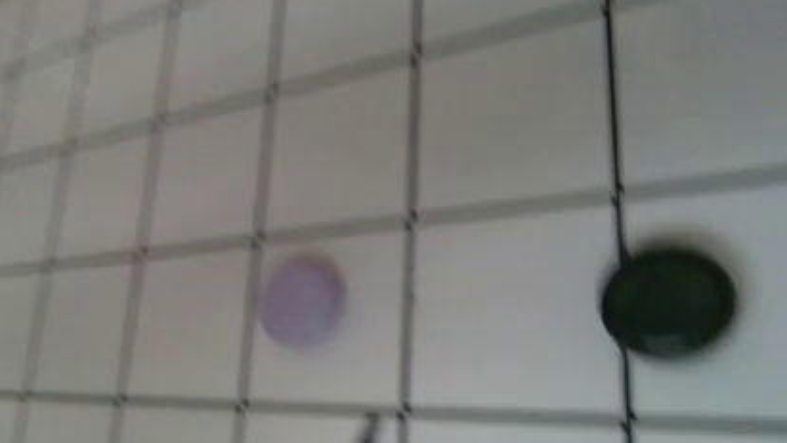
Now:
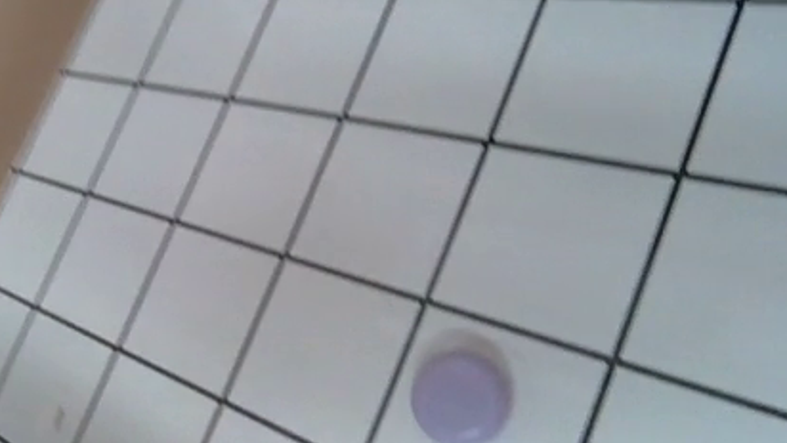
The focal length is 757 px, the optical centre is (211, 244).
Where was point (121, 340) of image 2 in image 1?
[27, 386]
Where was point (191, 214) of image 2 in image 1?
[63, 250]
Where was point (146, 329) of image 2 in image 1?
[46, 367]
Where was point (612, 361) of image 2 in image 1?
[409, 225]
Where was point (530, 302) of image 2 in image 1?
[336, 205]
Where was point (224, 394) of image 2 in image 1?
[120, 394]
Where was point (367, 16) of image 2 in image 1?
[157, 40]
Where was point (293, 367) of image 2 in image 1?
[169, 344]
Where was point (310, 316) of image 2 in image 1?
[172, 295]
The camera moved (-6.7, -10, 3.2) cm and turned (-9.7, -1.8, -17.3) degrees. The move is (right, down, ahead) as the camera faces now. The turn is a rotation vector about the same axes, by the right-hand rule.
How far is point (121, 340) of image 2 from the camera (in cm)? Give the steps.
Match in image 1: (27, 386)
Lens distortion: small
With the camera's turn undone = (27, 386) rotated by (9.7, 1.8, 17.3) degrees = (39, 201)
Parallax in y = 201 − 340 = -139 px
Pixels from centre = 201 − 244 = -43 px
Depth = (focal length × move down − pixels from centre × move ahead) ÷ parallax = (757 × (-10) − (-43) × 3.2) ÷ (-139) = (-7570 − (-137.6)) ÷ (-139) = -7432.4 ÷ (-139) = 53.5 cm
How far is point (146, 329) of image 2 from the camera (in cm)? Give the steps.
Match in image 1: (46, 367)
Lens distortion: small
With the camera's turn undone = (46, 367) rotated by (9.7, 1.8, 17.3) degrees = (62, 189)
Parallax in y = 189 − 329 = -140 px
Pixels from centre = 189 − 244 = -55 px
Depth = (focal length × move down − pixels from centre × move ahead) ÷ parallax = (757 × (-10) − (-55) × 3.2) ÷ (-140) = (-7570 − (-176)) ÷ (-140) = -7394 ÷ (-140) = 52.8 cm
